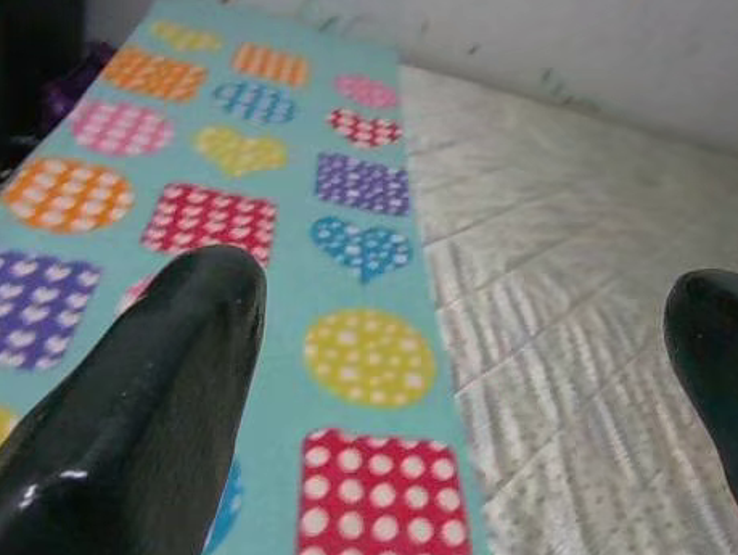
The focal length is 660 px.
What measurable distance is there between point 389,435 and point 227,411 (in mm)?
502

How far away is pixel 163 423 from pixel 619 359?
0.748 m

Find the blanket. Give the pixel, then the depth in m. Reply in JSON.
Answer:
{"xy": [229, 214], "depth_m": 0.774}

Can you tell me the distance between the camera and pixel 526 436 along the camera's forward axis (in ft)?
2.016

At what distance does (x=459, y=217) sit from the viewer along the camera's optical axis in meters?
0.912

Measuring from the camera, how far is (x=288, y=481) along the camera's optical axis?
0.517 meters

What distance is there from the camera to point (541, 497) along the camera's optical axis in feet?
1.850

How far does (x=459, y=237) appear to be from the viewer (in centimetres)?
87.2

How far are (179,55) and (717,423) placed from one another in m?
1.095

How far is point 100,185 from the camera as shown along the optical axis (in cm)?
75.2

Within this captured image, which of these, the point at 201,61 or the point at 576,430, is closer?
the point at 576,430

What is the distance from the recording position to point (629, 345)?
77.2 cm

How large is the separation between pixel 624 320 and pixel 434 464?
381 millimetres

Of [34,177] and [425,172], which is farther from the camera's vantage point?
[425,172]

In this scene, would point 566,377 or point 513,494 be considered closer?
point 513,494

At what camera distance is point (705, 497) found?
60.6 centimetres

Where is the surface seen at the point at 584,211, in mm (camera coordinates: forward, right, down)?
(1037, 350, -106)

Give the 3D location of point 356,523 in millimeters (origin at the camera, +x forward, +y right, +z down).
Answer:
(502, -8, 184)
